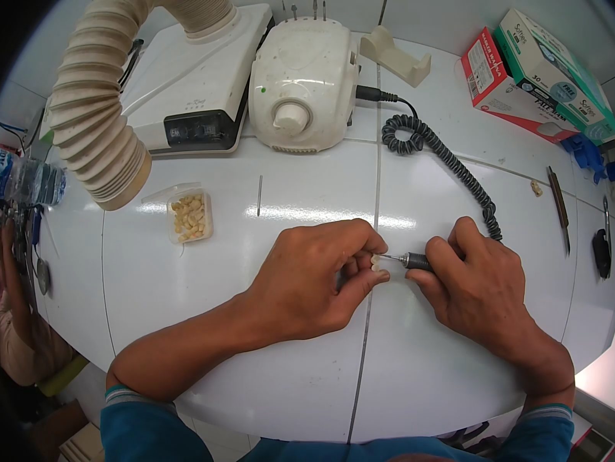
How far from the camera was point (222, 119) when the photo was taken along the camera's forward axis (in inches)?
7.51

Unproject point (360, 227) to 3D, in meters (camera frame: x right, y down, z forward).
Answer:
(0.043, -0.003, 0.187)

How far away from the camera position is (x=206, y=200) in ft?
0.776

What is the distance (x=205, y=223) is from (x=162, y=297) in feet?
0.419

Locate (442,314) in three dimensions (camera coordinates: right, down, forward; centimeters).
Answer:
(13.1, 8.1, 19.3)

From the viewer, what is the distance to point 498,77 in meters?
0.161

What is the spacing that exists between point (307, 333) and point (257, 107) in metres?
0.203

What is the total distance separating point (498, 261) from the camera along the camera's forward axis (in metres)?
0.158

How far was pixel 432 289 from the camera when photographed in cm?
19.5

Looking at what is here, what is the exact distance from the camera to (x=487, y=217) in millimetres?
215

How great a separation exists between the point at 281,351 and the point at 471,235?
0.231m

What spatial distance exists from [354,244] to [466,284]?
10.5cm

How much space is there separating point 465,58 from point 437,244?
0.975 ft

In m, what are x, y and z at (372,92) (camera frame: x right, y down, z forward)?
(0.065, -0.147, 0.211)

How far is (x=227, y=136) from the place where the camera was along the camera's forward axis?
0.205m

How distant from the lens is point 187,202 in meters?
0.242

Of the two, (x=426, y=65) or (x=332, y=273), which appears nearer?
(x=332, y=273)

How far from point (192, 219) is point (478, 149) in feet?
1.168

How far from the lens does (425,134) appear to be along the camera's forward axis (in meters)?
0.219

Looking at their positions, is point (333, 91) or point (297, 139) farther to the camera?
point (297, 139)
